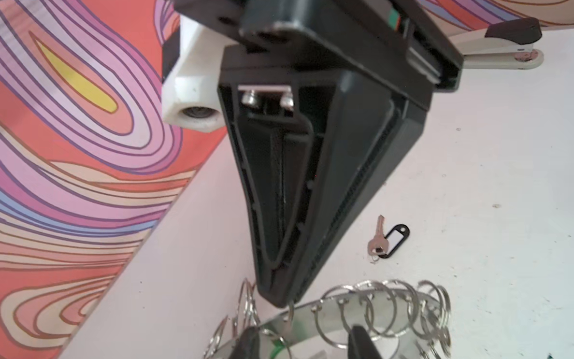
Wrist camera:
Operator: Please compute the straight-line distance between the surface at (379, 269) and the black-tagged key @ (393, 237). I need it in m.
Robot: That's roughly 0.041 metres.
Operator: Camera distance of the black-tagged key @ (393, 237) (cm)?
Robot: Maybe 39.5 centimetres.
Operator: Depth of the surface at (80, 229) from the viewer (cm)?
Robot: Maybe 57.0 centimetres.
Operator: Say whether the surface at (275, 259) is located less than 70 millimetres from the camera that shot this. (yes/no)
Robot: no
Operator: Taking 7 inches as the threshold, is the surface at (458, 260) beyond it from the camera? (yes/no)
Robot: yes
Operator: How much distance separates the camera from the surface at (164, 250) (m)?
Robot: Somewhere near 0.576 metres.
